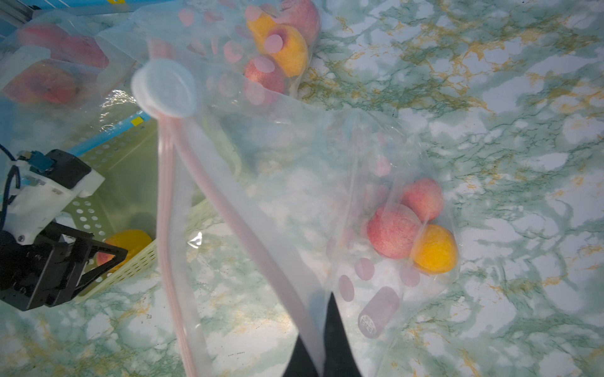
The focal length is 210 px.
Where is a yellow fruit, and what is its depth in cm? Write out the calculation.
Location: (435, 252)
Edge pixels: (427, 272), (448, 230)
Apparent size = √((448 - 427)² + (272 - 230)²) = 47 px
Actual size ≈ 5.7 cm
Distance from the camera = focal length · actual size / apparent size = 210 · 5.7 / 47 = 25.5 cm
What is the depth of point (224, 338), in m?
0.338
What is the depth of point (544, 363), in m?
0.292
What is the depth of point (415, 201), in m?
0.287
